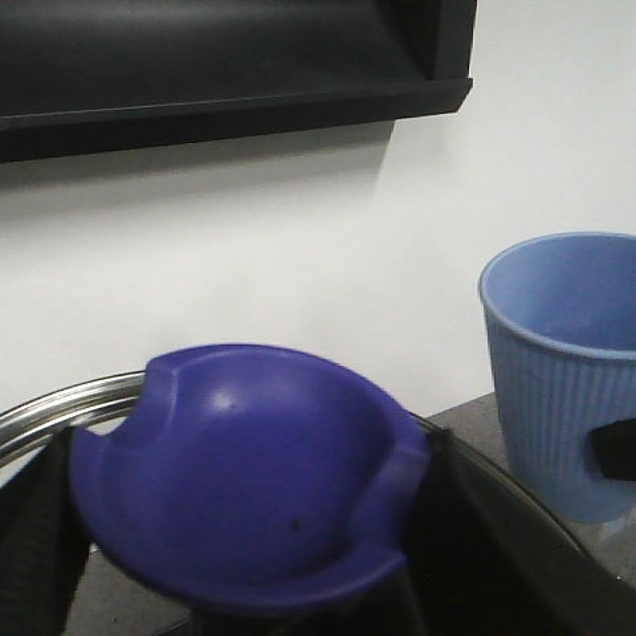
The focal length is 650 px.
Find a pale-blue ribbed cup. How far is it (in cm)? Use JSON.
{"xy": [582, 304], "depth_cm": 28.6}
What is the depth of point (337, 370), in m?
0.140
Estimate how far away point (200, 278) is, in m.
0.468
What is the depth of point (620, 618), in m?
0.065
